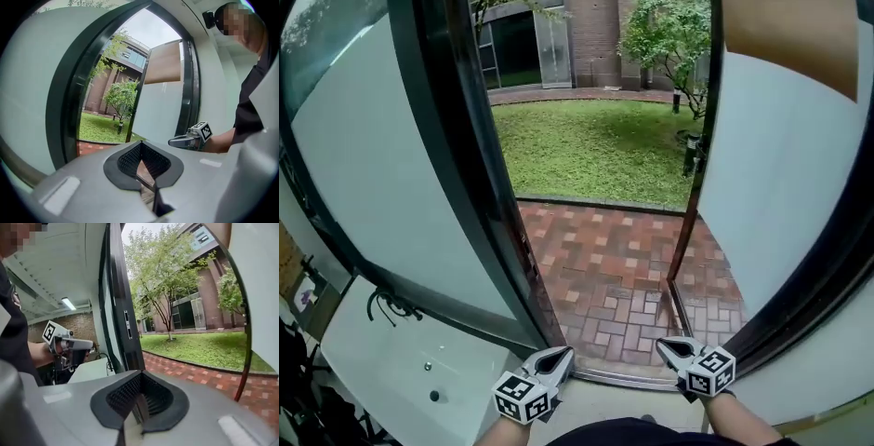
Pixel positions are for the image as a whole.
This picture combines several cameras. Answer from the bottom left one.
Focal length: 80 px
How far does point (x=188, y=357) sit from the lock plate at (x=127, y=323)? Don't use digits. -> Eight feet.
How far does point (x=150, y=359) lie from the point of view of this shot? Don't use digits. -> Nine feet.
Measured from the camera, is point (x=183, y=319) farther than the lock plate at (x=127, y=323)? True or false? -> True.
